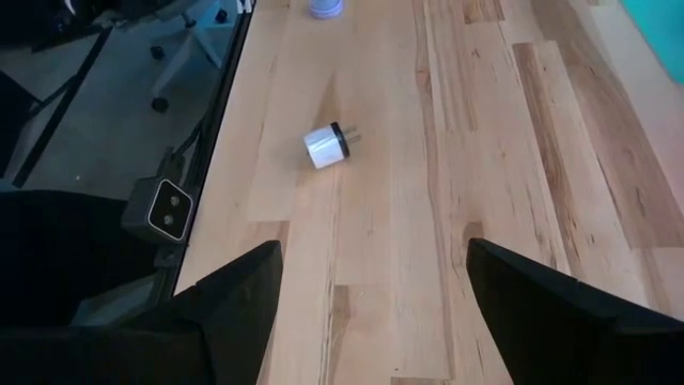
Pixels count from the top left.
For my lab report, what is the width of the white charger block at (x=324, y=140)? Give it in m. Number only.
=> 0.03
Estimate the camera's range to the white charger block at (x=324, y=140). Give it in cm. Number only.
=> 31
